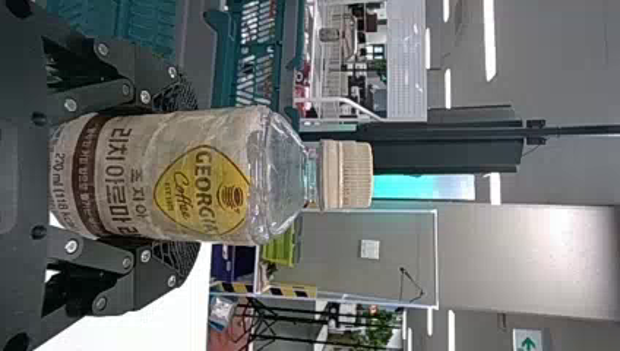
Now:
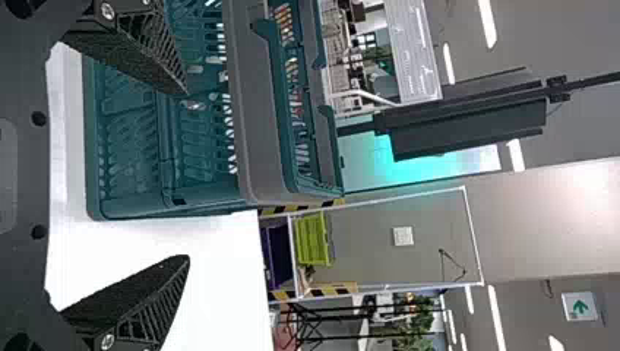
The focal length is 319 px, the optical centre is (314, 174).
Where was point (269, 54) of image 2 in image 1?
[216, 47]
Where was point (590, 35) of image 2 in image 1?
[579, 87]
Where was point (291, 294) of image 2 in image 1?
[249, 289]
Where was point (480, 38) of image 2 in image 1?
[480, 70]
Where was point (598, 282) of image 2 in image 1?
[548, 324]
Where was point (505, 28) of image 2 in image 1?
[504, 65]
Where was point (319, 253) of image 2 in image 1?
[284, 252]
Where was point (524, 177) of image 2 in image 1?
[494, 211]
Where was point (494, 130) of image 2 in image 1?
[471, 161]
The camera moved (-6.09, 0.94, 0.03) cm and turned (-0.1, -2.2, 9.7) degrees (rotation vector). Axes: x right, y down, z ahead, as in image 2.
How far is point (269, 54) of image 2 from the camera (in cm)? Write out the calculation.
In image 1: (216, 47)
Lens distortion: small
Corrected for the turn = (216, 47) rotated by (0.1, 2.2, -9.7) degrees = (209, 65)
Shift in x = 209 - 269 = -60 px
Pixels from centre = 209 - 314 = -105 px
Depth = (focal length × move right - pixels from centre × move ahead) / shift = (319 × (-6.09) - (-105) × 0.03) / (-60) = (-1942.71 - (-3.15)) / (-60) = -1939.56 / (-60) = 32.3 cm
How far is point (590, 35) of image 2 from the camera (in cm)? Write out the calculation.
In image 1: (579, 87)
Lens distortion: small
Corrected for the turn = (579, 87) rotated by (0.1, 2.2, -9.7) degrees = (581, 38)
Shift in x = 581 - 590 = -9 px, too small to triangulate
Estimated depth ≈ 270.2 cm
